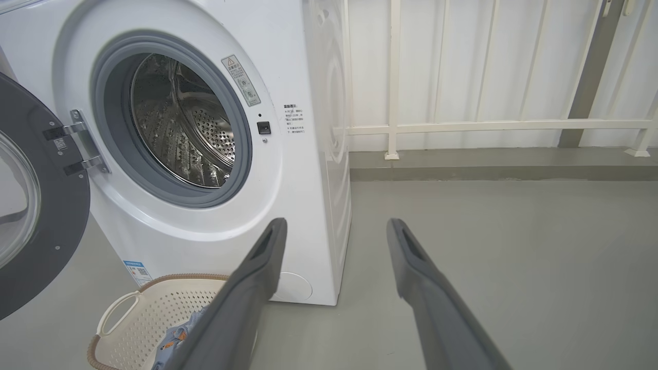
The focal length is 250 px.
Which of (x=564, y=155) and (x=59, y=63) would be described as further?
(x=564, y=155)

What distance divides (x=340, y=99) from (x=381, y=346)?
561 millimetres

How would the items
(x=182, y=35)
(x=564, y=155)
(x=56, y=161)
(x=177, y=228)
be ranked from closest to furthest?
(x=182, y=35)
(x=56, y=161)
(x=177, y=228)
(x=564, y=155)

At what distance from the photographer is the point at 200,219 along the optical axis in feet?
1.842

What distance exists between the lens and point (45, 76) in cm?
43.5

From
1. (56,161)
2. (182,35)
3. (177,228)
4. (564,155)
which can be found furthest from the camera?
(564,155)

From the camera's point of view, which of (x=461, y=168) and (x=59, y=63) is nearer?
(x=59, y=63)

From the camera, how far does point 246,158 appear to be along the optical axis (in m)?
0.463

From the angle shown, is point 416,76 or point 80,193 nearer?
point 80,193

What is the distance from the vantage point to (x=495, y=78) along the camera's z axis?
1.058m

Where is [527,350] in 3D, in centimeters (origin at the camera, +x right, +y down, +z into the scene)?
(39.4, 32.7, 47.9)

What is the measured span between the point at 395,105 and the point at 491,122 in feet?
1.372

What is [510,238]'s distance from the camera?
770mm

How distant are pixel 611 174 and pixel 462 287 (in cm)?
93.7

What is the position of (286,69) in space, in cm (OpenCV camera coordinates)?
(-5.9, -16.6, 36.7)

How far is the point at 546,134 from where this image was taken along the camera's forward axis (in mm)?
1171

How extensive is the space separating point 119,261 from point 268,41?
0.929 meters

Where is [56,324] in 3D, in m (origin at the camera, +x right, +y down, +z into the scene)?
(-0.735, 0.382, 0.649)

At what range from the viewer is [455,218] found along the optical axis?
901mm

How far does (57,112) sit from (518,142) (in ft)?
5.338

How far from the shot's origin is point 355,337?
1.794ft

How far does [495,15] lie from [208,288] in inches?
52.32

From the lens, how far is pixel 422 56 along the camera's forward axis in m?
1.079
